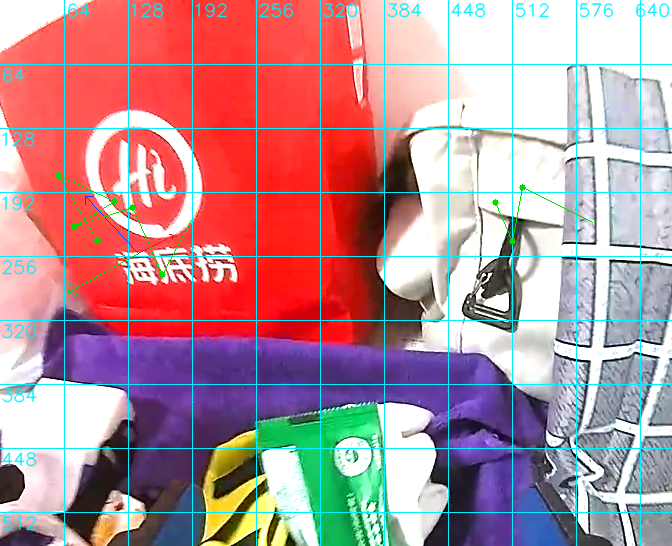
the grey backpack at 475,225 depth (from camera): 10.2 in
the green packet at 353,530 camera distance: 6.6 in
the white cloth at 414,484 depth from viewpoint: 6.8 in
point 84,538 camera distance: 8.5 in
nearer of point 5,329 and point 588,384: point 588,384
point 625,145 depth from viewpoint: 6.5 in
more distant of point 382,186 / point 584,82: point 382,186
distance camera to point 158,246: 11.5 in
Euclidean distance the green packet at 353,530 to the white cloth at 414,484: 1.2 in
